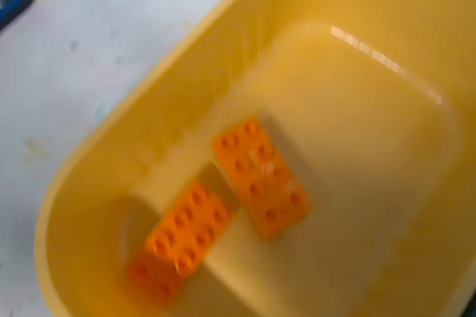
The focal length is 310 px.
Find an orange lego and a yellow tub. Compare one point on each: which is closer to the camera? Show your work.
Orange lego: at (269, 188), depth ≈ 18.1 cm
Yellow tub: at (404, 86), depth ≈ 22.3 cm
Comparison: 18.1 < 22.3
Closer to the camera: orange lego
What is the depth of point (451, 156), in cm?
20.4
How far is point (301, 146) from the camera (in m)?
0.213
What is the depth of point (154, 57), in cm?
24.9
